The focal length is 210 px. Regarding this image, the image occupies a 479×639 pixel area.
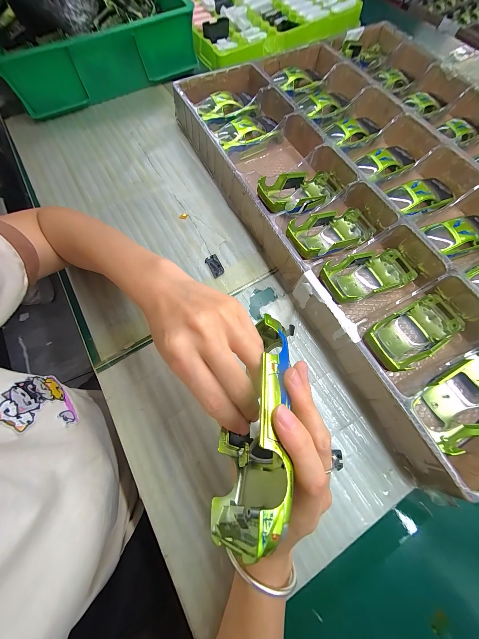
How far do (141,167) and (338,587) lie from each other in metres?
0.63

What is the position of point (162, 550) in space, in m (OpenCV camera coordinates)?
(-0.073, 0.218, 0.196)

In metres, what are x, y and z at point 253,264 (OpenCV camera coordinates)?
(0.021, -0.079, 0.296)

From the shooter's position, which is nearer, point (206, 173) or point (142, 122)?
point (206, 173)

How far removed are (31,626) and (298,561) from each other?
0.648 feet

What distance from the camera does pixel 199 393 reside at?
0.12 m

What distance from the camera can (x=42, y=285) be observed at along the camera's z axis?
1.05 meters

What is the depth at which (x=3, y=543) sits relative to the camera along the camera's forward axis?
134 mm

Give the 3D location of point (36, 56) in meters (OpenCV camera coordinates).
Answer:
(-0.332, -0.430, 0.339)

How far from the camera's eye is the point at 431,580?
8.23 inches

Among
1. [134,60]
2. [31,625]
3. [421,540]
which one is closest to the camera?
[31,625]

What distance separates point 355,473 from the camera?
21.1cm

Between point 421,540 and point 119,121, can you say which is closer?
point 421,540

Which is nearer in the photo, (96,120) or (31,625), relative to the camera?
(31,625)

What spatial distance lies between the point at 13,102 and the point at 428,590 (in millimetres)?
1014

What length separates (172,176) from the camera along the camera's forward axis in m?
0.35

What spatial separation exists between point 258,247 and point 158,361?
207mm

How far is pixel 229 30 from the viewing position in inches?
18.17

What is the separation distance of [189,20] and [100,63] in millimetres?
184

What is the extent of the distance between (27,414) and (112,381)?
0.08m

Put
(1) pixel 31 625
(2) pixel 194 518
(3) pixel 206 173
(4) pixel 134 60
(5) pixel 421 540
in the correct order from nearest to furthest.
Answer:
(1) pixel 31 625 → (2) pixel 194 518 → (5) pixel 421 540 → (3) pixel 206 173 → (4) pixel 134 60

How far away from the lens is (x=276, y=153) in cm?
36.1

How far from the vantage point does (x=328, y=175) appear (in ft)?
1.05
